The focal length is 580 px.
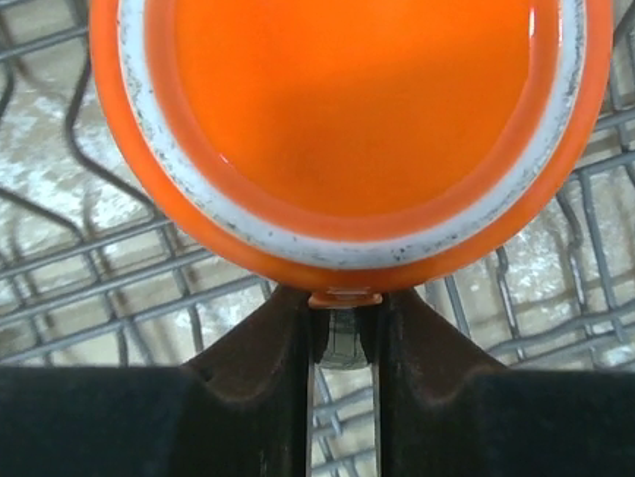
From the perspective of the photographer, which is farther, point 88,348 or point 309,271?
point 88,348

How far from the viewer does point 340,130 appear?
11.0 centimetres

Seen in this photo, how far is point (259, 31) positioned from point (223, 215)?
0.036m

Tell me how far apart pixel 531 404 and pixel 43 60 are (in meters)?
0.208

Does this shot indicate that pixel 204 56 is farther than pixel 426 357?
Yes

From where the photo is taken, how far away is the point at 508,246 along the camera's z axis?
0.222 meters

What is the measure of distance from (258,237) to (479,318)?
0.149 metres

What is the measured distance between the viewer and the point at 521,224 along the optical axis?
10.6 cm

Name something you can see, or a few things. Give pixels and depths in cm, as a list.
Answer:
- upturned orange cup (348, 51): 10.9 cm
- prongs (13, 163): 20.7 cm

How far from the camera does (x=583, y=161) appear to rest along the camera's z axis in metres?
0.214

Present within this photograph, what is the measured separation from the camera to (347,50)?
0.109m

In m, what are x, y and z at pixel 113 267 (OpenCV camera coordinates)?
(-0.075, 0.010, 0.218)

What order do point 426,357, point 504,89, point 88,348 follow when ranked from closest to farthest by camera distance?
point 426,357
point 504,89
point 88,348

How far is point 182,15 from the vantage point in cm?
10.5

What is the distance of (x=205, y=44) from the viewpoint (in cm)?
10.7

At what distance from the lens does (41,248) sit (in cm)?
21.5

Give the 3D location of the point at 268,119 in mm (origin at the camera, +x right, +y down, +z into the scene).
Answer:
(-9, -23, 110)

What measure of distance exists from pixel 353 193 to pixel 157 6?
0.049 meters
